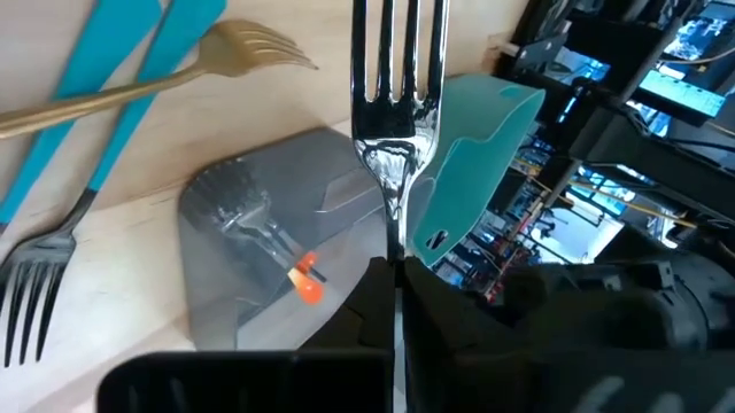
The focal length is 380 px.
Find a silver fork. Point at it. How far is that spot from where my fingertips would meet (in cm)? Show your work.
Where the fingertips would meet: at (401, 271), depth ≈ 10.9 cm
Silver fork: at (394, 124), depth ≈ 10.3 cm
Ahead = object depth - fingertip depth = 10.3 - 10.9 = -0.6 cm
Right of the fingertips ≈ -0.3 cm
Down from the fingertips ≈ -4.1 cm
Straight-line distance = √(ahead² + right² + down²) = √((-0.6)² + (-0.3)² + (-4.1)²) = 4.2 cm
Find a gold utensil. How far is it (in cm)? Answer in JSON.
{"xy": [244, 46], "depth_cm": 16.4}
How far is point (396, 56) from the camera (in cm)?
10.4
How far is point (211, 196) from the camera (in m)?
0.204
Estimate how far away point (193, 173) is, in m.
0.194
